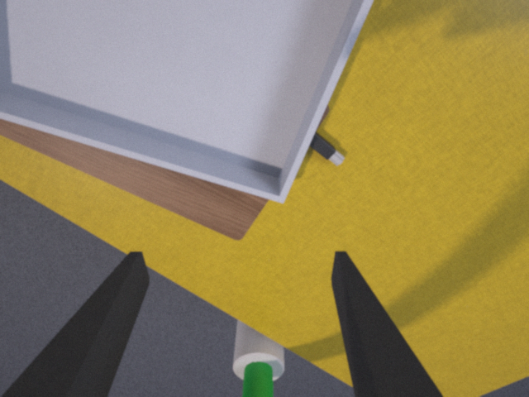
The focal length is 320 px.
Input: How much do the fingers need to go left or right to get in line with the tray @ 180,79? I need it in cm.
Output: Left 7.6 cm.
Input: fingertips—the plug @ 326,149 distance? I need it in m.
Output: Approximately 0.256 m.
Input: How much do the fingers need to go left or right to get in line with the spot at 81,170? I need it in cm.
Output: Left 21.0 cm.
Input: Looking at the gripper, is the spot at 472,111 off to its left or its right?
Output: Right.
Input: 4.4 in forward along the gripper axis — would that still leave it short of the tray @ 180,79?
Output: Yes.
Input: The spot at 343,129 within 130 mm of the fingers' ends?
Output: No.
